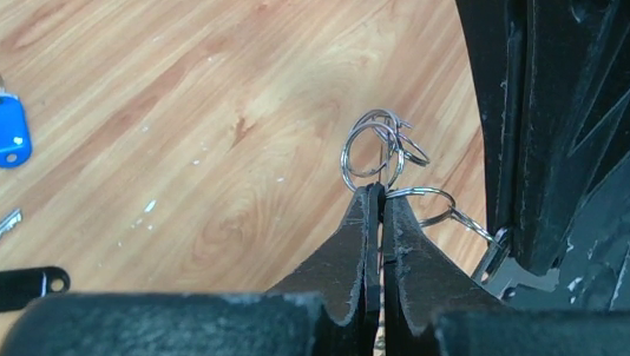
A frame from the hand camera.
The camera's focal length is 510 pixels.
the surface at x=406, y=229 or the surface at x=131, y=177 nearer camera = The surface at x=406, y=229
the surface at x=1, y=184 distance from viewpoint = 0.321 metres
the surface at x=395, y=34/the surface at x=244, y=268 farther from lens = The surface at x=395, y=34
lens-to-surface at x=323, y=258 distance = 0.096 metres
